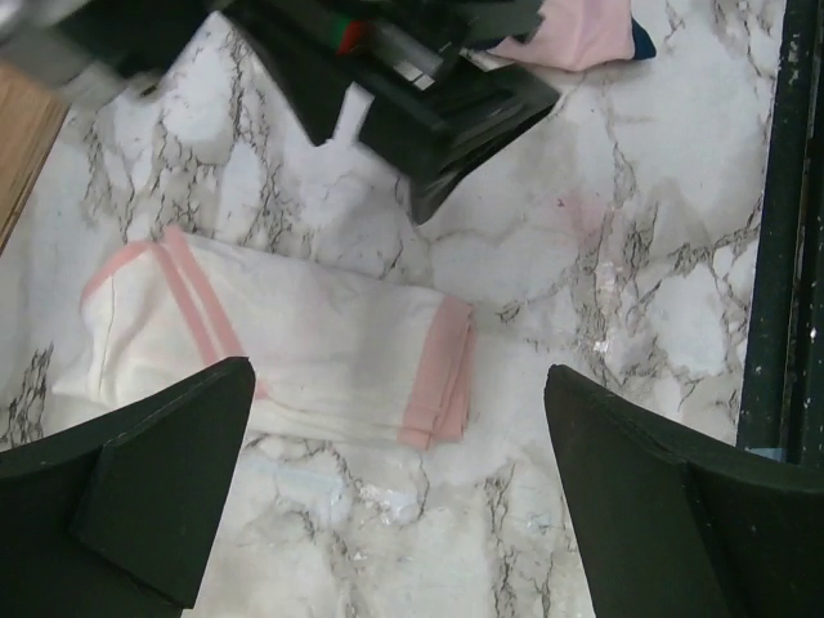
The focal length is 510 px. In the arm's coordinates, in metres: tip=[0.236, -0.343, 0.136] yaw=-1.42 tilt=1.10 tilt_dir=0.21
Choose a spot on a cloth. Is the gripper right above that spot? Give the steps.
Cloth: pixel (358, 357)
Spot straight below the gripper: (427, 401)
Offset right in the image ~ -0.038 m
Offset up in the image ~ 0.024 m
Image right, in the arm's axes = (cos(yaw), sin(yaw)) = (cos(-1.42), sin(-1.42)) = (0.150, -0.989)
Image up, in the arm's axes = (-sin(yaw), cos(yaw)) = (0.989, 0.150)
Move = offset right * image right + offset up * image up = -0.038 * (0.150, -0.989) + 0.024 * (0.989, 0.150) = (0.018, 0.041) m
Target = tip + move = (0.236, -0.343) + (0.018, 0.041) = (0.254, -0.302) m
Distance to move = sqrt(0.018**2 + 0.041**2) = 0.045 m
Lined up (within 0.02 m)? 0.045 >= 0.02, so no
